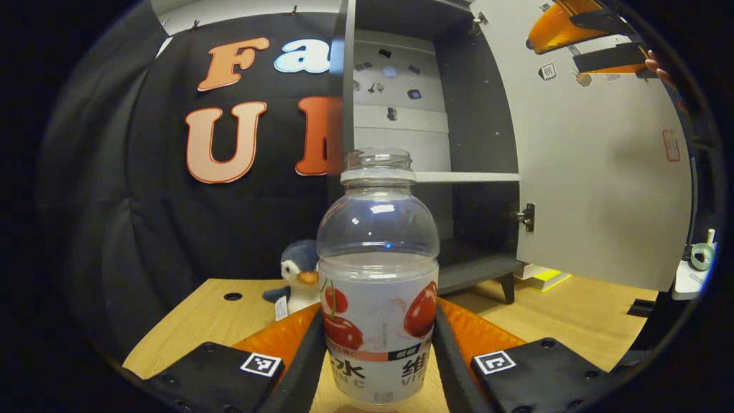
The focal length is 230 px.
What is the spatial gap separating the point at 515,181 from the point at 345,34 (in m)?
0.470

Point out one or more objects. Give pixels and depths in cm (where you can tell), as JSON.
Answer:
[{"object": "small penguin plush", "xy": [292, 278], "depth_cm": 37.1}, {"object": "wooden desk", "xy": [565, 310]}, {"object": "cabinet", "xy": [421, 80], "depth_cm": 64.9}]

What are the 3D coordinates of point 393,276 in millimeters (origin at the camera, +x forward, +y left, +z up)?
(94, -11, -34)

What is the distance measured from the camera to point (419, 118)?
2.117 ft

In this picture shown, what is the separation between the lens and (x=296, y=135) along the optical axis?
71.8 cm

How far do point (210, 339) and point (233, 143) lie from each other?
67.9 centimetres

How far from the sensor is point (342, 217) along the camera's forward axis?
0.354 feet

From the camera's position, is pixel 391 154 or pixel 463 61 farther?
pixel 463 61

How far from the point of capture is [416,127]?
645mm

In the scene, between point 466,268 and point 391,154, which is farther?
point 466,268

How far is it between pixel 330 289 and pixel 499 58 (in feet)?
2.050

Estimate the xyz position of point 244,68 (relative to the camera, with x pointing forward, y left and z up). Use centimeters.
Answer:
(66.6, 50.3, 62.0)

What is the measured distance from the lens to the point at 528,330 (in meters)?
0.307

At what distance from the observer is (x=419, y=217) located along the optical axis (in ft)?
0.355

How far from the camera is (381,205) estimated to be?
0.106 metres

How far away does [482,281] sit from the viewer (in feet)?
1.185

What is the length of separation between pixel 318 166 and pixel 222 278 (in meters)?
0.588

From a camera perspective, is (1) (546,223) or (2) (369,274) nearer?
(2) (369,274)
